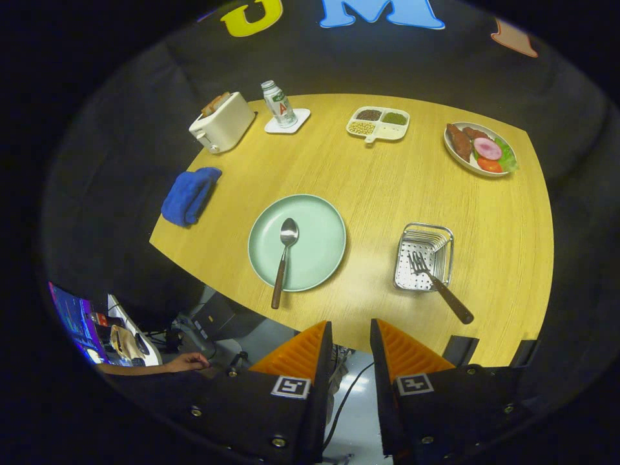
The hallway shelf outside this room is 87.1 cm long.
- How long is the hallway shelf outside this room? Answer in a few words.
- 87.1 cm
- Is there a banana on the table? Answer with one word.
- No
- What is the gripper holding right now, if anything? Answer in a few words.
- Nothing, it's empty.
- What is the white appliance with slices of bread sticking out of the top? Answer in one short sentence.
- It is a toaster.
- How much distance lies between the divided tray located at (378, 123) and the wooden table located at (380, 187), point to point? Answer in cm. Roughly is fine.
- 24 centimeters.
